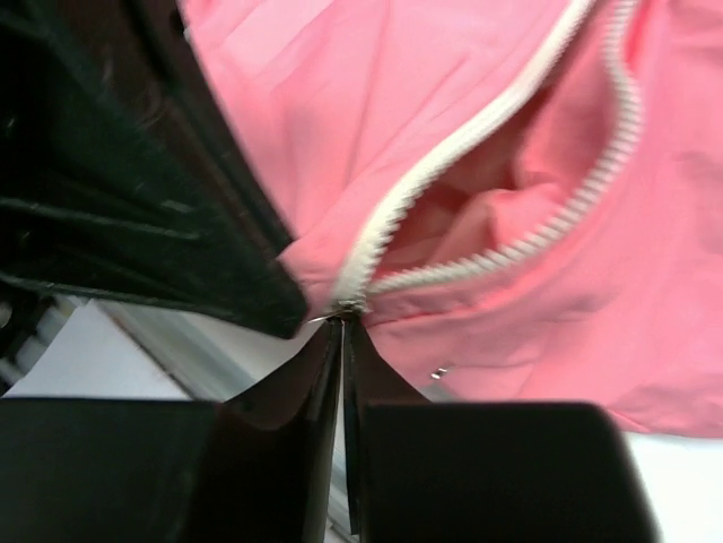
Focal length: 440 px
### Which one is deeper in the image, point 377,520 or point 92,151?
That would be point 92,151.

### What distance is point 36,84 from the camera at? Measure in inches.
It's roughly 3.7 inches from the lens.

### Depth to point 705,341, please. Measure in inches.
I'd estimate 8.0 inches.

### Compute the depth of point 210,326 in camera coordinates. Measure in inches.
Its depth is about 12.9 inches.

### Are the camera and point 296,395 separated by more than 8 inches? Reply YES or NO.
NO

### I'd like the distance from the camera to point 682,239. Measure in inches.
It's about 8.1 inches away.

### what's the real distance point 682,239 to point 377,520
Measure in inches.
9.3 inches

